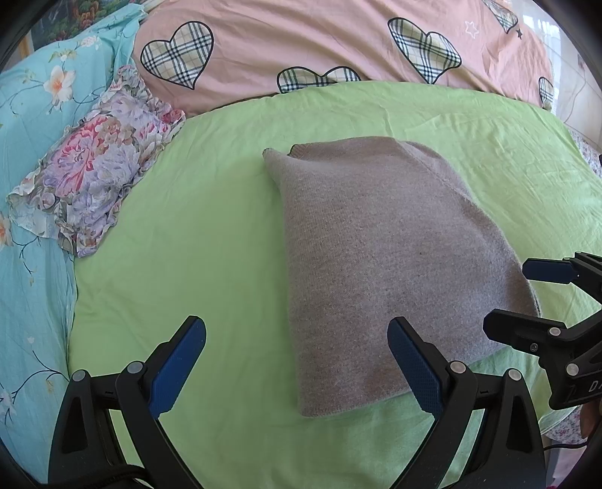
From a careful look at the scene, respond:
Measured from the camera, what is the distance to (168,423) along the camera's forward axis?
0.153m

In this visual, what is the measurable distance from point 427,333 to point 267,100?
54.4 cm

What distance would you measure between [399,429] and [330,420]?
0.189ft

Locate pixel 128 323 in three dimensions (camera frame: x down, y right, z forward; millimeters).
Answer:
(84, -203, 217)

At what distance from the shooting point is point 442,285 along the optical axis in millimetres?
156

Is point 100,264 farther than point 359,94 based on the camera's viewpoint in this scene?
No

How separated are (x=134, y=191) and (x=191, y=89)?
28.9 centimetres

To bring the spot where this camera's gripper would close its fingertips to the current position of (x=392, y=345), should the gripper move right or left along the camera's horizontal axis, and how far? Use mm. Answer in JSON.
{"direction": "right", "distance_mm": 50}

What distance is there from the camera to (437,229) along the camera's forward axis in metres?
0.174

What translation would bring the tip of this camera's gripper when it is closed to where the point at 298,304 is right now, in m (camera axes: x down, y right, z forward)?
(0.002, 0.002, 0.035)

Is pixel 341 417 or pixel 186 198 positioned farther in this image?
pixel 186 198

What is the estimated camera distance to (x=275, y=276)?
0.234 m

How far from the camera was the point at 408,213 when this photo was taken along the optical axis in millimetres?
181

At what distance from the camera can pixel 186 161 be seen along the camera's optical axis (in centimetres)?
39.3

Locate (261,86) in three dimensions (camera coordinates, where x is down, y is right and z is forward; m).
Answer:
(-0.400, -0.084, 0.447)

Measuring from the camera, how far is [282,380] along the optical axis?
173 mm

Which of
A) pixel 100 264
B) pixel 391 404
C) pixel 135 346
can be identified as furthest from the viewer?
pixel 100 264

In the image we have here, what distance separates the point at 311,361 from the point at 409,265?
10.1 cm

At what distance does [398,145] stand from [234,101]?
0.428m

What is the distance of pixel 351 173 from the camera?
8.48 inches

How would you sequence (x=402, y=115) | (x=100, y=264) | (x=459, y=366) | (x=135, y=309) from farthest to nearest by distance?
(x=402, y=115)
(x=100, y=264)
(x=135, y=309)
(x=459, y=366)

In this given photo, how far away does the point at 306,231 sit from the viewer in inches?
7.29

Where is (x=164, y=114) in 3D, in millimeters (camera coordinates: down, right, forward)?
(-367, -350, 461)

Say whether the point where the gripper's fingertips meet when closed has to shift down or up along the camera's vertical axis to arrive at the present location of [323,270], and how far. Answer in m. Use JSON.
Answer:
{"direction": "up", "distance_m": 0.023}

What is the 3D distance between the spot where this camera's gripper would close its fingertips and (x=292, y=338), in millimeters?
43

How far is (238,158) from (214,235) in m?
0.155
